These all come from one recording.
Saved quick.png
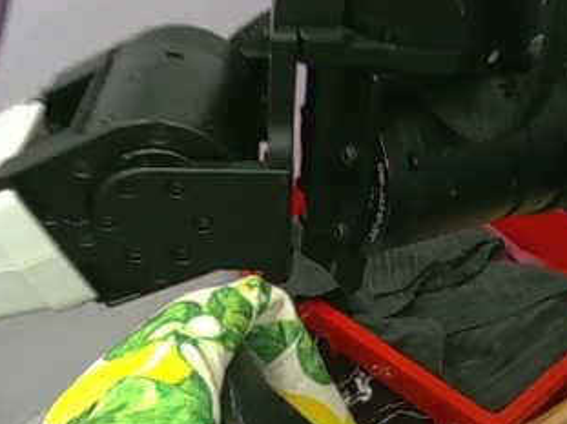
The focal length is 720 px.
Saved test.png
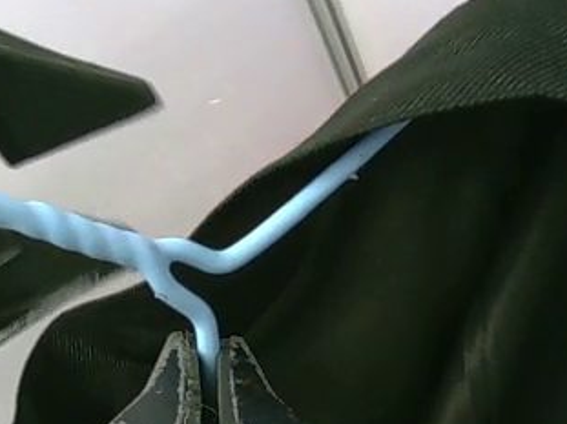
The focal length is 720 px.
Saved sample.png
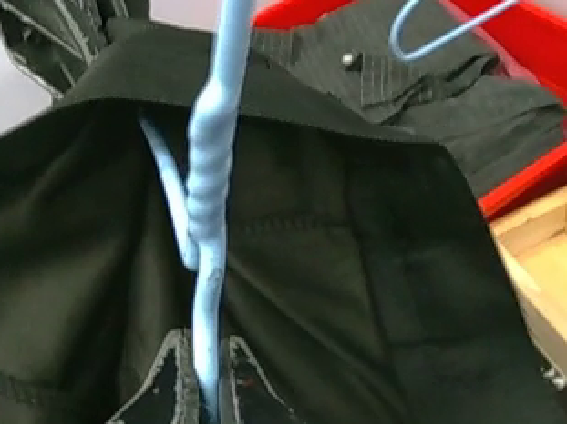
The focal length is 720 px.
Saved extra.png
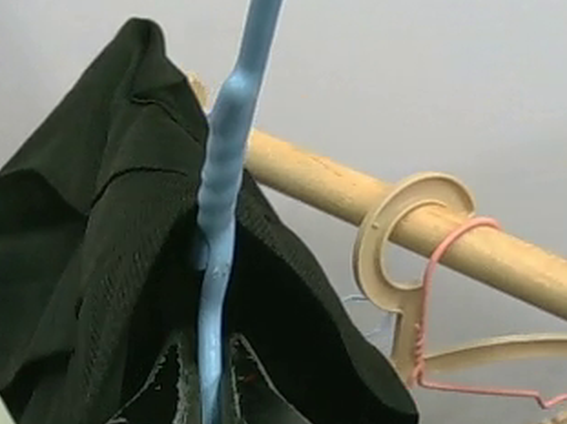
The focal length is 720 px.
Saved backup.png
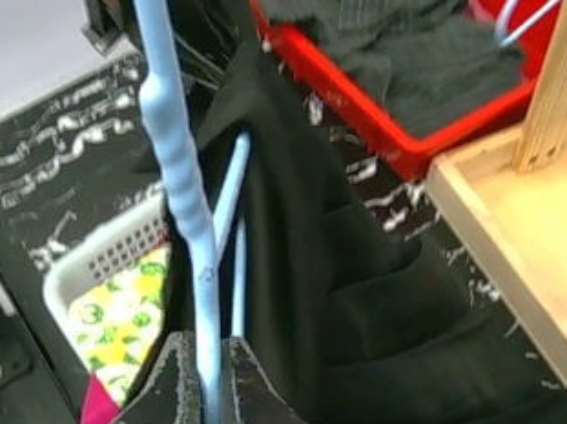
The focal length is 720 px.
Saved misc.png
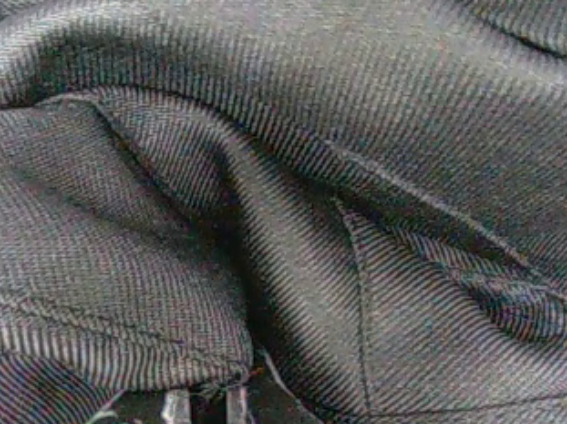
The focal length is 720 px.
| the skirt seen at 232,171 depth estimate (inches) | 4.3 |
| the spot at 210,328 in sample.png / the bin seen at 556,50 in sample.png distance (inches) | 31.2 |
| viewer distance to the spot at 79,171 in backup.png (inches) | 32.7 |
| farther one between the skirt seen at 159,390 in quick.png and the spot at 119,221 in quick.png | spot at 119,221 in quick.png |
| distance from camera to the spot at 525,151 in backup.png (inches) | 30.3 |
